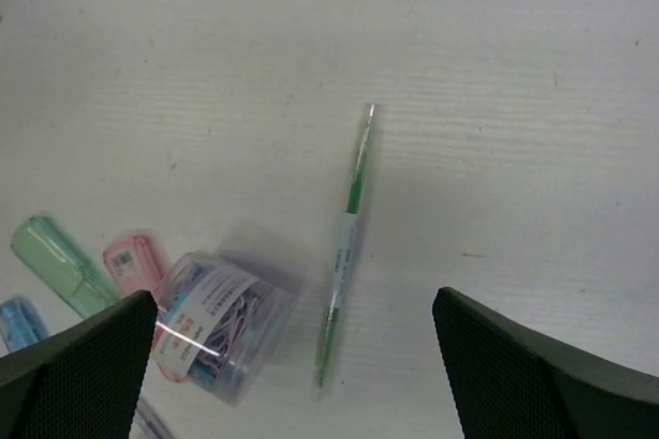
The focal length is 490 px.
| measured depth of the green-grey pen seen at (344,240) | 0.244m |
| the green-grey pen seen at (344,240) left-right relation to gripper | right |
